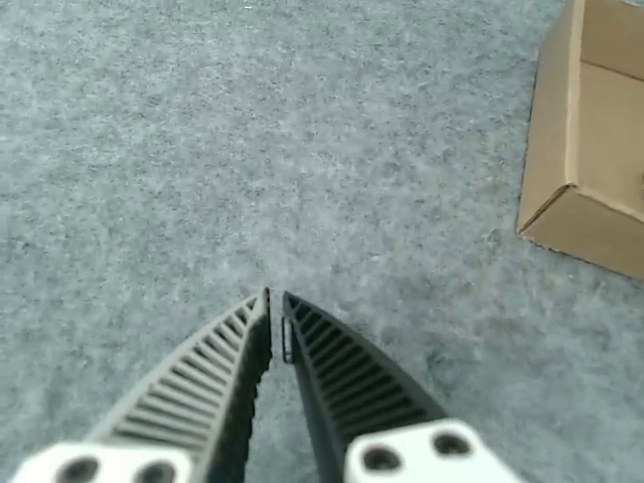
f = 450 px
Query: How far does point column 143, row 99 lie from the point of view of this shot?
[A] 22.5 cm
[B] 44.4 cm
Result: A
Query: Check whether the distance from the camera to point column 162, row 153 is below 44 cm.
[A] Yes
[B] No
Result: A
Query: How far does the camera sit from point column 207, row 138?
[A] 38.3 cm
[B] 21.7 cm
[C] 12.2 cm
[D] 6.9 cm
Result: B
